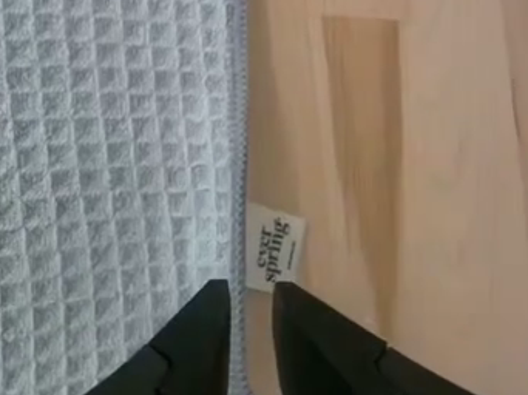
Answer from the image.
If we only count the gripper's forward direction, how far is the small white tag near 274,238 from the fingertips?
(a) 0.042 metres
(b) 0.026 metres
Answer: a
